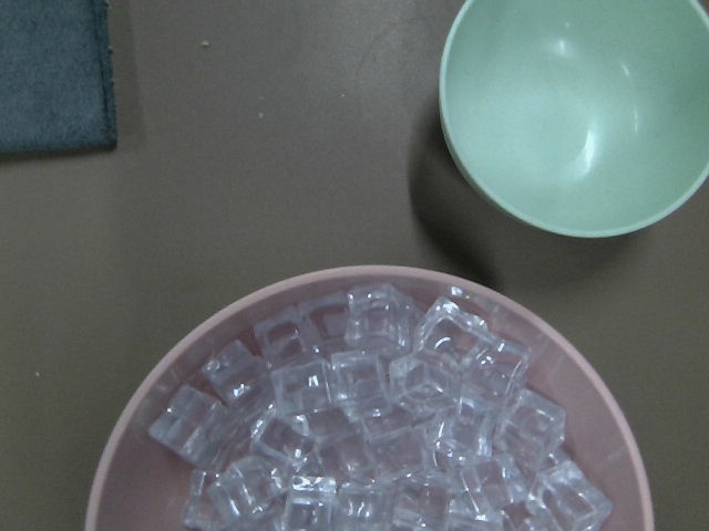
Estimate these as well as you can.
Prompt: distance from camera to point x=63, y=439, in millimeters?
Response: 269 millimeters.

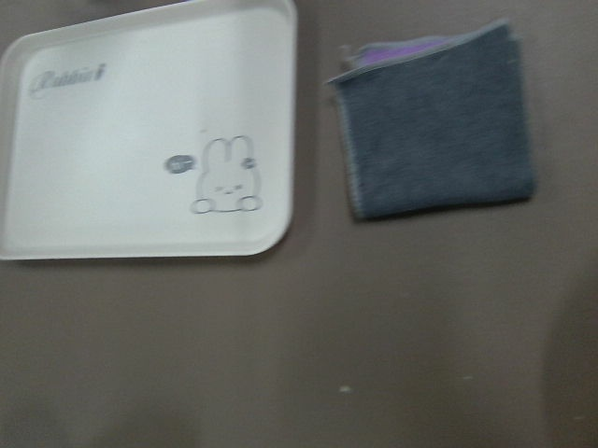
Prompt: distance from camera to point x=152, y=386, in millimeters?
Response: 328 millimeters.

